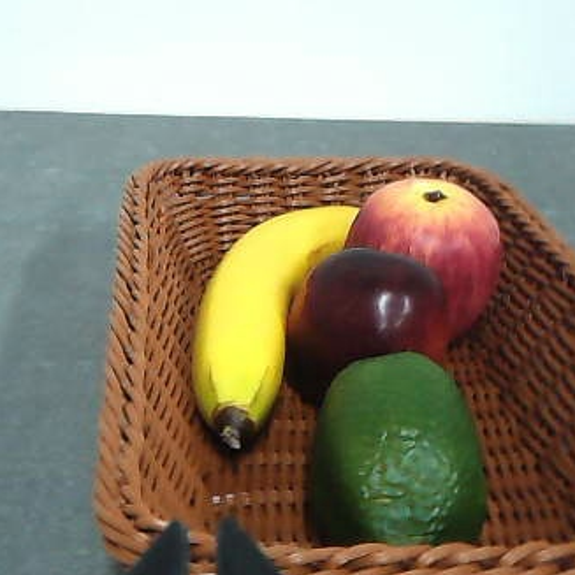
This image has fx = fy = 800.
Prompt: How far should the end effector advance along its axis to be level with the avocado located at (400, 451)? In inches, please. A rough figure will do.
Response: That'd be 4 inches.

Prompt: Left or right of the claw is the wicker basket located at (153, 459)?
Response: Easy: left.

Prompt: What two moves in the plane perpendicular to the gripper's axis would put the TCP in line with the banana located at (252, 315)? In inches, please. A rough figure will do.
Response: The alignment correction needed for the banana located at (252, 315) in the tool frame is 1 inch to the right and 1 inch down.

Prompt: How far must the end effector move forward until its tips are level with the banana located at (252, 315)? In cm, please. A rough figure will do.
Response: 20 centimetres from the fingertips.

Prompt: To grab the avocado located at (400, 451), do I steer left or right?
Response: Confirmed: right.

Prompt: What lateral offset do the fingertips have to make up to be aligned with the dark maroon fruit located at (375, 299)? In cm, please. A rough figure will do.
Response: 6 centimetres to the right to line up with the dark maroon fruit located at (375, 299).

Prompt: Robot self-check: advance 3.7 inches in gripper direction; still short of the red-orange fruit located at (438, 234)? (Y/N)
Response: Y

